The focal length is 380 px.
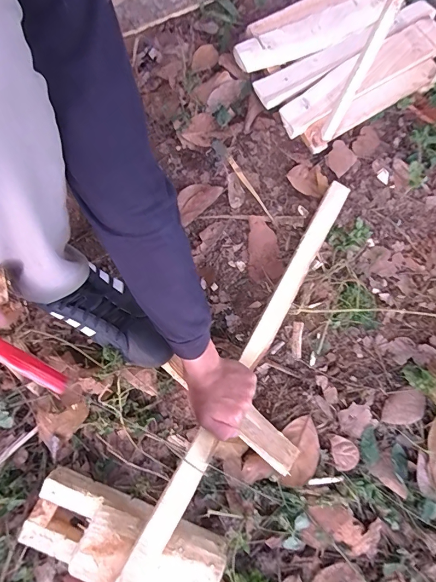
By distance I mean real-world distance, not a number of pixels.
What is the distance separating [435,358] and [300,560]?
37.6 centimetres

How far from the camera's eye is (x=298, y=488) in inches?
21.73

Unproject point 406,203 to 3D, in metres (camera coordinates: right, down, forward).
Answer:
(0.345, -0.159, 0.714)

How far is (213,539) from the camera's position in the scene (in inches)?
20.55

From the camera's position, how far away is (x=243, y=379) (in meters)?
0.527

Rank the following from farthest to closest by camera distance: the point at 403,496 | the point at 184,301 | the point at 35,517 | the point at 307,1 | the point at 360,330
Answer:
1. the point at 307,1
2. the point at 360,330
3. the point at 403,496
4. the point at 35,517
5. the point at 184,301

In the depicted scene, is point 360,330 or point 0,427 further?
point 360,330

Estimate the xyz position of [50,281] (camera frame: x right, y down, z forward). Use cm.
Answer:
(-16.7, -0.9, 37.5)

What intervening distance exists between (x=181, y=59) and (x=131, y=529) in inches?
30.22

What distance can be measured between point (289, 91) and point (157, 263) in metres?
0.506

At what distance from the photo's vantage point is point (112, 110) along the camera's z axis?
0.273 m

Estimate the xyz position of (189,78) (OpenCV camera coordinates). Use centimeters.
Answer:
(-5.3, -38.2, 70.0)

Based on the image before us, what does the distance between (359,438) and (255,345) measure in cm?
21.3

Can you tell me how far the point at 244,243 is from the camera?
66.3 cm

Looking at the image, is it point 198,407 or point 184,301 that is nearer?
point 184,301

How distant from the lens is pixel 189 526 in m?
0.526

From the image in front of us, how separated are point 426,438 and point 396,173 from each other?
1.506 ft

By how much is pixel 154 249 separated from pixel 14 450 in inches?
16.06

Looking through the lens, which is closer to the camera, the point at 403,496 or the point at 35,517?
the point at 35,517

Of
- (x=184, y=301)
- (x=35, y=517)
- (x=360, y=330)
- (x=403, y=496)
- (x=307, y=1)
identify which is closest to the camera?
(x=184, y=301)

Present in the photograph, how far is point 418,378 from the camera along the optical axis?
1.924 ft

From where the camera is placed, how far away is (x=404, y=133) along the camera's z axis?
2.402 feet

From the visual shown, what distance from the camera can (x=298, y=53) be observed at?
72.2 cm
